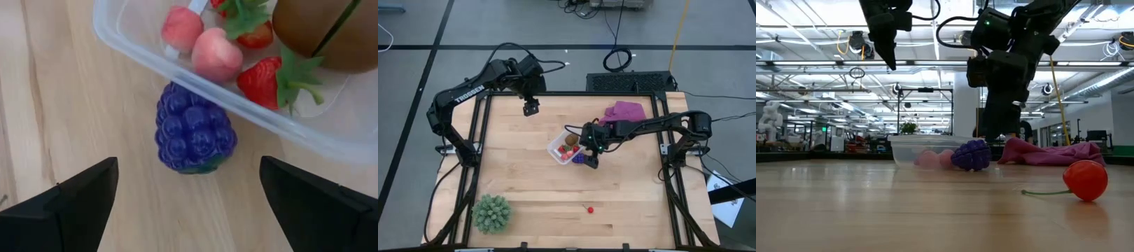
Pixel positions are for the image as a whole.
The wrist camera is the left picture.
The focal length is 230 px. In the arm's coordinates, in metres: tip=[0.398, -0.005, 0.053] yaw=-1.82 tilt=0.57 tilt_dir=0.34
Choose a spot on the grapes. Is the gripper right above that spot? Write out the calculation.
Grapes: at (193, 133)
Spot straight below the gripper: (195, 164)
Offset right in the picture ≈ 0.000 m
Offset up in the picture ≈ 0.016 m
Picture right, in the arm's axes = (cos(yaw), sin(yaw)) = (cos(-1.82), sin(-1.82)) = (-0.247, -0.969)
Picture up, in the arm's axes = (-sin(yaw), cos(yaw)) = (0.969, -0.247)
Move = offset right · picture right + offset up · picture up = 0.000 · (-0.247, -0.969) + 0.016 · (0.969, -0.247) = (0.016, -0.004) m
New position = tip + move = (0.398, -0.005) + (0.016, -0.004) = (0.414, -0.009) m
Distance to move = √(0.016² + (-0.004)²) = 0.016 m
Lined up (within 0.02 m)? 0.016 < 0.02, so yes
